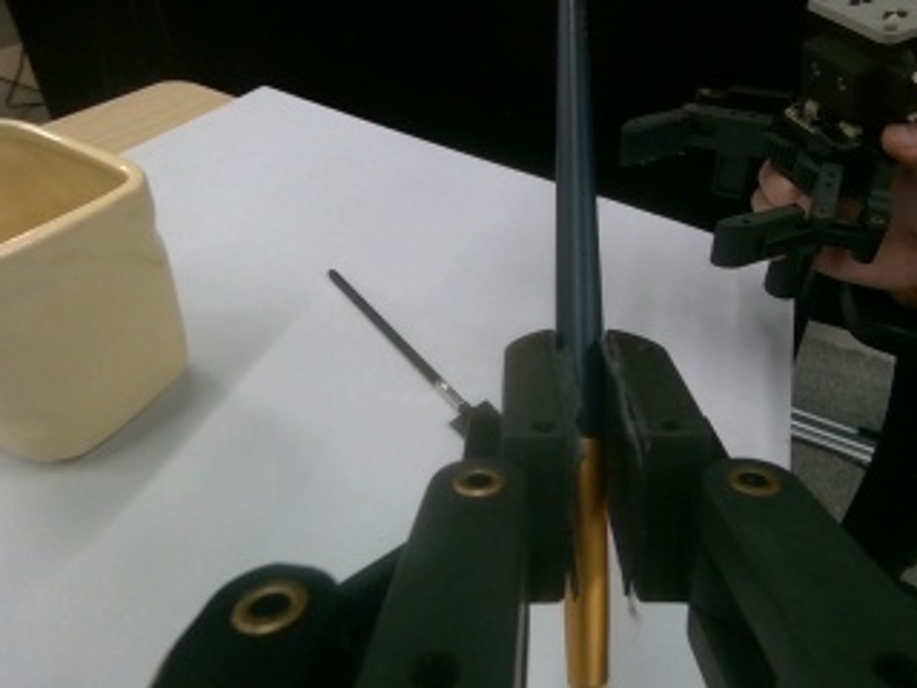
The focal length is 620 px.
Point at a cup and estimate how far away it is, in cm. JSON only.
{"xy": [50, 348], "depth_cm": 22.5}
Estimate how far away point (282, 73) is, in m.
1.061
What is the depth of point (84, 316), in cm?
23.1
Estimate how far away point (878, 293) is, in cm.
38.3
